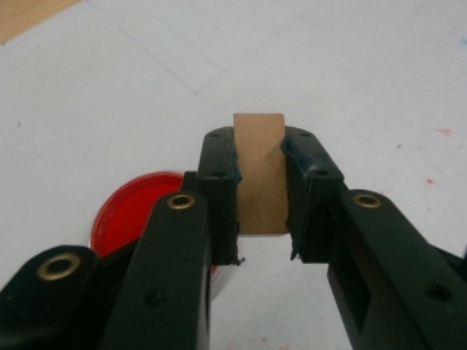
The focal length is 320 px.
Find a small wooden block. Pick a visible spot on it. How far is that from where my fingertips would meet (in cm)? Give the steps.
Where the fingertips would meet: at (254, 161), depth ≈ 10.8 cm
Small wooden block: at (260, 171), depth ≈ 10.3 cm
Forward = object depth - fingertip depth = 10.3 - 10.8 = -0.5 cm
Right of the fingertips ≈ 0.2 cm
Down from the fingertips ≈ 0.3 cm
Distance = sqrt(forward^2 + right^2 + down^2) = sqrt((-0.5)^2 + 0.2^2 + 0.3^2) = 0.6 cm
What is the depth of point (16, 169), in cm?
21.0
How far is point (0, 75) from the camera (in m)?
0.25
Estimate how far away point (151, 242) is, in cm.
6.4
